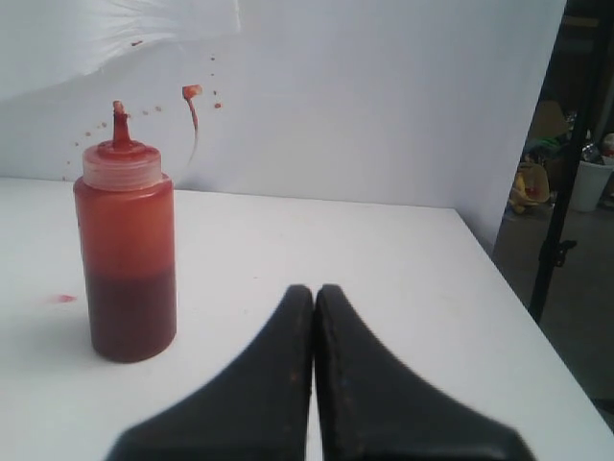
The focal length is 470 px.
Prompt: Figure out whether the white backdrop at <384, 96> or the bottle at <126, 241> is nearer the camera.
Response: the bottle

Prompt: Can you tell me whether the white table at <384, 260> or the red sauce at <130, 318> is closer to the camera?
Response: the red sauce

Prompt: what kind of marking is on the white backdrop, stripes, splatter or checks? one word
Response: splatter

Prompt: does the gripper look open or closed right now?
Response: looks closed

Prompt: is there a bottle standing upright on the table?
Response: yes, there is

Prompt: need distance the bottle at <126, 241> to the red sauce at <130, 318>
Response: 7 centimeters

